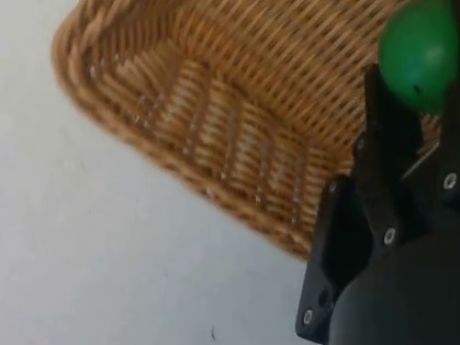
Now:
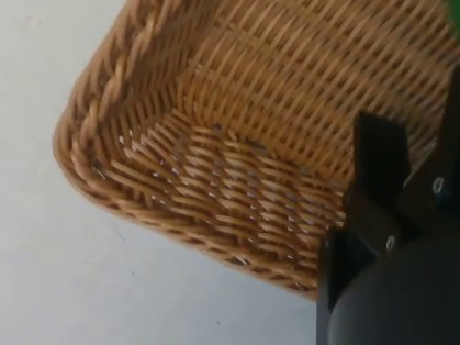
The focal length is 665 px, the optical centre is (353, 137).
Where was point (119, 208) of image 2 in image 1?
[103, 120]
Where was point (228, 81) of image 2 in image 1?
[227, 20]
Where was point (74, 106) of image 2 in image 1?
[83, 7]
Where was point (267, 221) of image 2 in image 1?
[241, 161]
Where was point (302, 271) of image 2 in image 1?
[268, 214]
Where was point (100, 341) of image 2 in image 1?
[38, 276]
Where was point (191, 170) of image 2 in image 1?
[177, 100]
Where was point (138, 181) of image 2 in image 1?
[126, 99]
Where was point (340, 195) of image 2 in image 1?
[313, 150]
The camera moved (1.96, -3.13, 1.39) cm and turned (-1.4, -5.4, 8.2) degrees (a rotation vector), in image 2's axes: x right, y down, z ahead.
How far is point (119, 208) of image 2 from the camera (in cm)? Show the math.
Same point in image 1: (103, 120)
Lens distortion: small
Corrected for the turn = (103, 120) rotated by (1.4, 5.4, -8.2) degrees = (171, 135)
Shift in y = 135 - 208 = -73 px
Pixels from centre = 135 - 137 = -2 px
Depth = (focal length · move down - pixels from centre · move ahead) / shift = (665 · (-3.13) - (-2) · 1.39) / (-73) = (-2081.45 - (-2.78)) / (-73) = -2078.67 / (-73) = 28.5 cm
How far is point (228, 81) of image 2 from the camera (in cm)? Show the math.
Same point in image 1: (227, 20)
Lens distortion: small
Corrected for the turn = (227, 20) rotated by (1.4, 5.4, -8.2) degrees = (274, 20)
Shift in y = 20 - 81 = -61 px
Pixels from centre = 20 - 137 = -117 px
Depth = (focal length · move down - pixels from centre · move ahead) / shift = (665 · (-3.13) - (-117) · 1.39) / (-61) = (-2081.45 - (-162.63)) / (-61) = -1918.82 / (-61) = 31.5 cm
